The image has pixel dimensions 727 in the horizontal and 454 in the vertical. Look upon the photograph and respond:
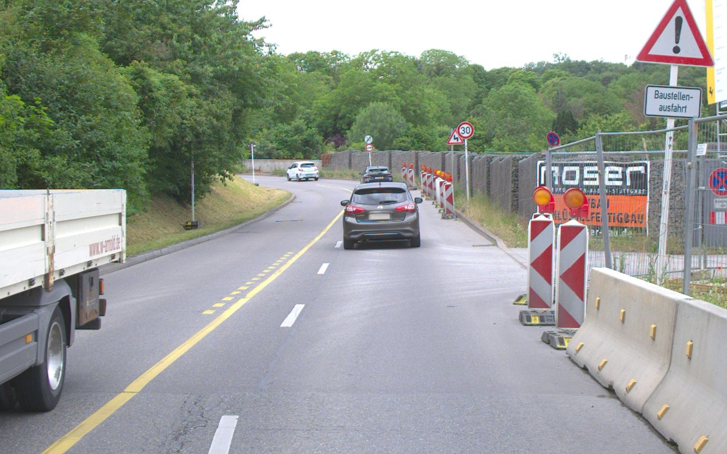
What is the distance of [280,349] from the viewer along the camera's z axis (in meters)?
13.5

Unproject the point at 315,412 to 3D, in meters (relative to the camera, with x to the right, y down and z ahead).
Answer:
(-0.34, 1.29, 9.86)

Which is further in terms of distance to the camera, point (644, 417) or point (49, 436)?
point (644, 417)

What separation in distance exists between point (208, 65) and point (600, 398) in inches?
1359

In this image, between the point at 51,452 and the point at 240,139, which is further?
the point at 240,139

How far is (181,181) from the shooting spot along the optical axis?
47.1 m

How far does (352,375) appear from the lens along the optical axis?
38.2ft

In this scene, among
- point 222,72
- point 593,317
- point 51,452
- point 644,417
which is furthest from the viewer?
point 222,72

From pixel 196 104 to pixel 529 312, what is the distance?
22366mm

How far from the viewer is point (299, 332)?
49.8 ft

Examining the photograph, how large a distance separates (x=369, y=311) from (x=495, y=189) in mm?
33901

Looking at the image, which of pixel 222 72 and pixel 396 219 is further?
pixel 222 72

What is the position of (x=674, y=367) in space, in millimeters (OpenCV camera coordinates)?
(2133, 961, 9672)

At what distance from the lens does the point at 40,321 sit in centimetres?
895

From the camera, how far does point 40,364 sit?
896 centimetres

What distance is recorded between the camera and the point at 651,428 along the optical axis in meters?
9.24

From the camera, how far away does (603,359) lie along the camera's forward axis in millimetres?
11865

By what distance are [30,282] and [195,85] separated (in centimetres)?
3060

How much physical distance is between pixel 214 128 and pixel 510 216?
9243 millimetres

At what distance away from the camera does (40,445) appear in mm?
8431

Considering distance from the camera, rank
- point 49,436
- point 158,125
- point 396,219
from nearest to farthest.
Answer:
point 49,436 < point 396,219 < point 158,125

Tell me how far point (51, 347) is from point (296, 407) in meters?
1.82

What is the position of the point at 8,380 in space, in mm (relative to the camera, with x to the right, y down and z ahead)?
(-2087, 897, 8262)
